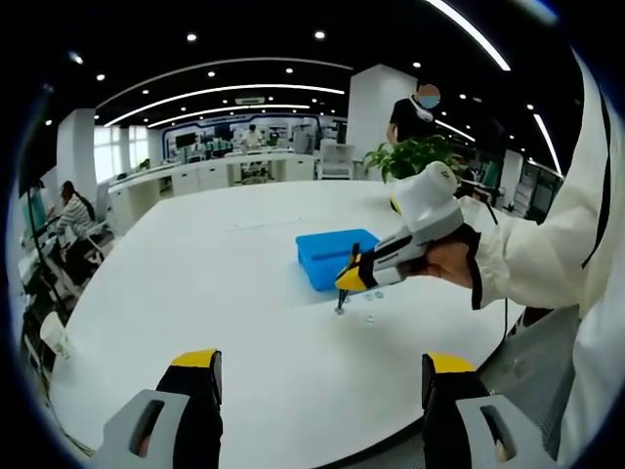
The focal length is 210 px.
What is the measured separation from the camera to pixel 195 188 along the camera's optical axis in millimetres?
2175

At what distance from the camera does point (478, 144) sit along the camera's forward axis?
13.118ft

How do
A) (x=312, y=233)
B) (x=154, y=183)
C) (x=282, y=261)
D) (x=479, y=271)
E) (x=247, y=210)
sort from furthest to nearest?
(x=154, y=183)
(x=247, y=210)
(x=312, y=233)
(x=282, y=261)
(x=479, y=271)

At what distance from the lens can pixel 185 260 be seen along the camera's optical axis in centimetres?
40.7

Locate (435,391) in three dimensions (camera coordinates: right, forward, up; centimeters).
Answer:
(4.7, 6.3, -5.7)

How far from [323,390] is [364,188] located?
3.414ft

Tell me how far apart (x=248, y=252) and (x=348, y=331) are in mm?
292

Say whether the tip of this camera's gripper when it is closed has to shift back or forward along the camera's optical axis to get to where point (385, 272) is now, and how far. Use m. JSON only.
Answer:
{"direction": "forward", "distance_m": 0.110}

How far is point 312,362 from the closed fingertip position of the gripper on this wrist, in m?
0.149

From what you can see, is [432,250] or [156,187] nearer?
[432,250]

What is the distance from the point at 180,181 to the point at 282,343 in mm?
2736

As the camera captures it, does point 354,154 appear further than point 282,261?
Yes

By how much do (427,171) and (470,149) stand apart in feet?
20.912

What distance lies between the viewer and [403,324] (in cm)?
29.8

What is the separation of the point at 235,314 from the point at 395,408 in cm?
26.6

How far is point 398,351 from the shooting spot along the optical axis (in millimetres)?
254

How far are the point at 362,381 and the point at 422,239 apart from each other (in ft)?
0.592

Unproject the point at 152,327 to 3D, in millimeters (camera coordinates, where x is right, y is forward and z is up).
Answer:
(-283, 237, -122)

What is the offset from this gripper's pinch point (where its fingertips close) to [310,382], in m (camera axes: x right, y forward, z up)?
(-0.020, 0.098, -0.096)

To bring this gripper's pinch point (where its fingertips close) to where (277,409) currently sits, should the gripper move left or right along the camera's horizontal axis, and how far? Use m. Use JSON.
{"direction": "left", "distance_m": 0.055}

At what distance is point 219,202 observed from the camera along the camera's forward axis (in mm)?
765

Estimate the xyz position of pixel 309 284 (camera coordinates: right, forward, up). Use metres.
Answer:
(-0.027, 0.372, -0.056)

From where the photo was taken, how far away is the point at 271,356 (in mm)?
241

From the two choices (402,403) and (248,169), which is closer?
(402,403)

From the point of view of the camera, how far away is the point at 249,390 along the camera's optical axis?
194mm

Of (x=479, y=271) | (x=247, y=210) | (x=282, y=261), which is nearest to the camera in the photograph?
(x=479, y=271)

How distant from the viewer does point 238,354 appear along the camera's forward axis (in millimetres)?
236
